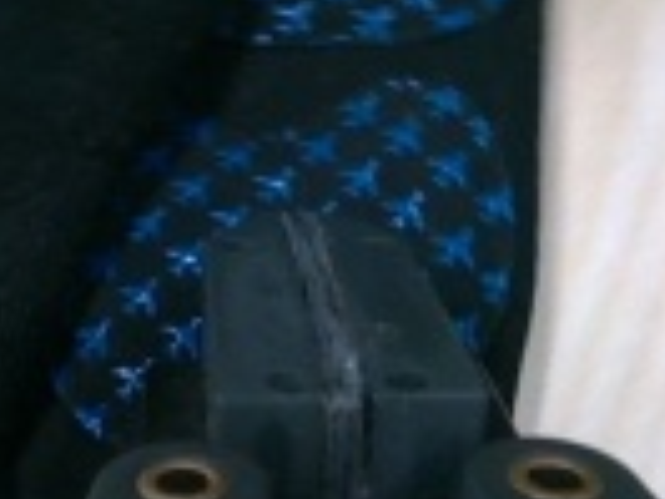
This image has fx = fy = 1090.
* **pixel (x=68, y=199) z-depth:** 11 cm
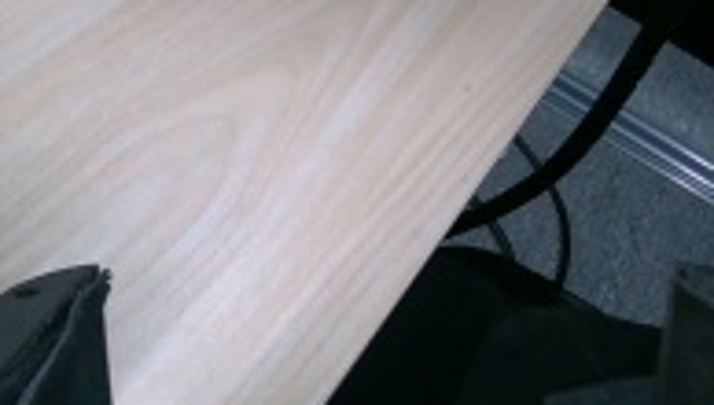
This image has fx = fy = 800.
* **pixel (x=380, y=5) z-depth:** 26 cm
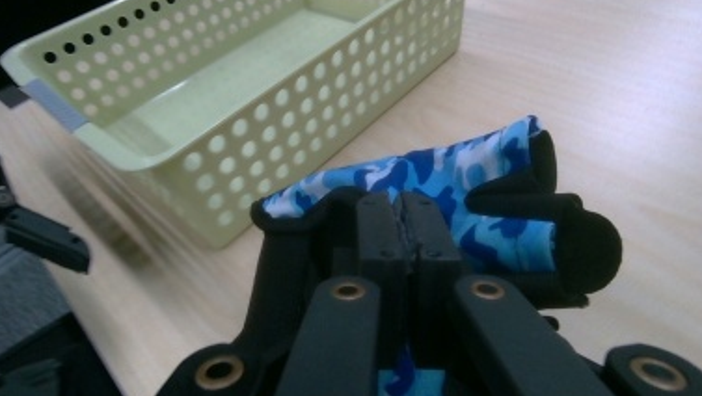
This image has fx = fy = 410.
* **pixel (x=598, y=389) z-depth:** 5 cm
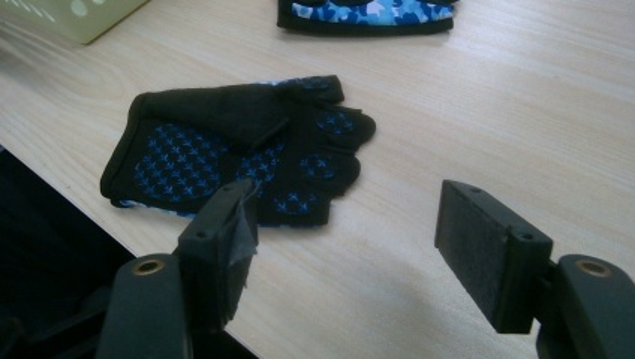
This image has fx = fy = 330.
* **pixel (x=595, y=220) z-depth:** 13 cm
